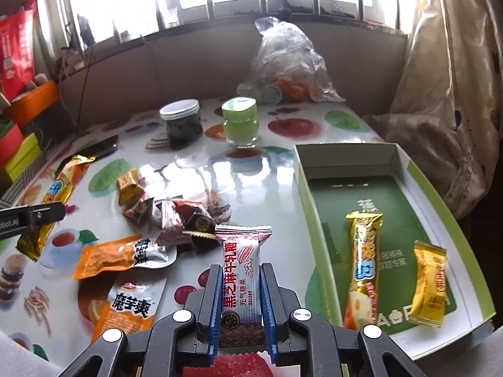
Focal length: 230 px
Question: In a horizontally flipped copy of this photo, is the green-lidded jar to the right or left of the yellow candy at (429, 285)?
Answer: right

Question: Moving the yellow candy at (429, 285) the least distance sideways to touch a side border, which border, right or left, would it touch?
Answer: right

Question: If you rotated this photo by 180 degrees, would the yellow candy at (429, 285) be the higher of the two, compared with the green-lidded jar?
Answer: yes

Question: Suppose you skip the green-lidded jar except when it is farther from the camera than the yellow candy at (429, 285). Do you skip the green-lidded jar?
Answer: no

